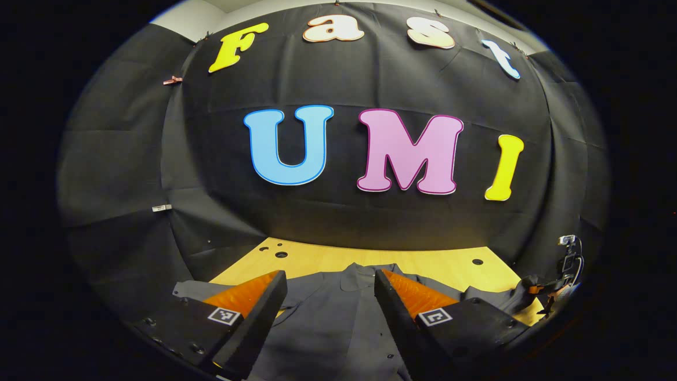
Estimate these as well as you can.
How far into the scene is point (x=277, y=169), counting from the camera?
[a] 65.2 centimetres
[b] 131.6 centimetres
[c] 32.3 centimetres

a

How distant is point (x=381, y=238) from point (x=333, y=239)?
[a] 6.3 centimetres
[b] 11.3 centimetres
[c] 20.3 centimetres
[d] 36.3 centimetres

c

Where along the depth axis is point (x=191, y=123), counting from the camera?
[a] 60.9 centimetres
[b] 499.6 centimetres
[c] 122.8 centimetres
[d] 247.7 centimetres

a

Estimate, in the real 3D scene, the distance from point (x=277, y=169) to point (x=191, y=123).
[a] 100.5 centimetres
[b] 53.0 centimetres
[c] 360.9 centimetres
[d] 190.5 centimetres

b

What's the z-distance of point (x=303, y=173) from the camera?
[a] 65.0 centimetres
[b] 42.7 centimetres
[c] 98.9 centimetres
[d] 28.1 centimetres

a

